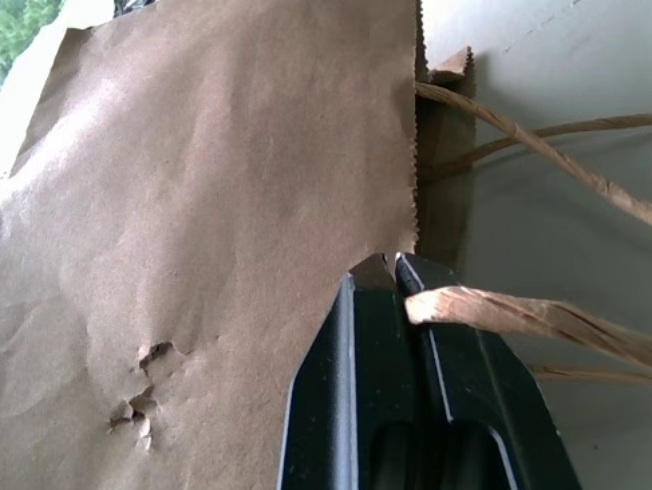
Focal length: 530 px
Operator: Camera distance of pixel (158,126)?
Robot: About 16.9 centimeters from the camera.
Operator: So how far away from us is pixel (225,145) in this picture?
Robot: Roughly 15.1 centimeters.
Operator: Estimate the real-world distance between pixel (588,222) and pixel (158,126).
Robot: Approximately 12.9 centimeters.
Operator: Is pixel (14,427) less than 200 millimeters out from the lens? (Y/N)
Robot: Y
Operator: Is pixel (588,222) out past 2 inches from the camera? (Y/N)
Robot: Y
